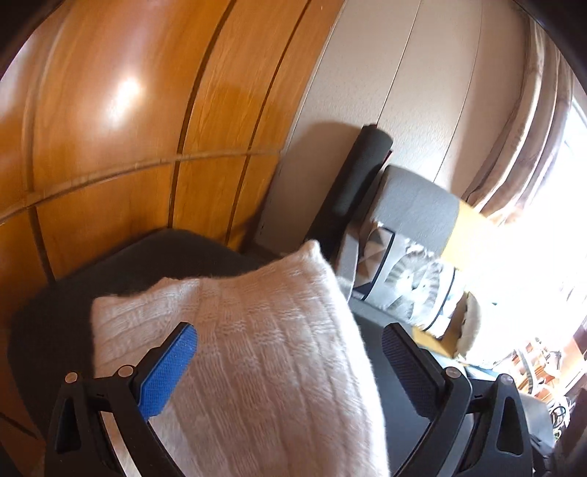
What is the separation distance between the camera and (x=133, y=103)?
241mm

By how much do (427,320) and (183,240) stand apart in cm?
89.9

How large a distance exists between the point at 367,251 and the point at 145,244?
748mm

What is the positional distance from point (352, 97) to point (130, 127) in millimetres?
1039

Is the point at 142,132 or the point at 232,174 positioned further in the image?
the point at 232,174

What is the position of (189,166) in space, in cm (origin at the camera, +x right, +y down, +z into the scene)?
(-24.6, -22.3, 49.2)

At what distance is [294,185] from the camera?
1183mm

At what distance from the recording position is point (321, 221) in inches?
40.78

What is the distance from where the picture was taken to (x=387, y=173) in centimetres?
85.9

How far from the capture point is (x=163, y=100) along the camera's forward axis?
0.30 metres

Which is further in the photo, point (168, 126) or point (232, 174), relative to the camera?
point (232, 174)

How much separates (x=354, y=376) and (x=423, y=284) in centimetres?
76.3

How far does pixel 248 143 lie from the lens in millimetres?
710

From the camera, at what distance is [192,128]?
0.42 meters

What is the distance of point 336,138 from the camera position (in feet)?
3.34

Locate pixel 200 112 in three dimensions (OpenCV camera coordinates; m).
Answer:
(-0.204, -0.330, 0.415)

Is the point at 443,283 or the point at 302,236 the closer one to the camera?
the point at 443,283
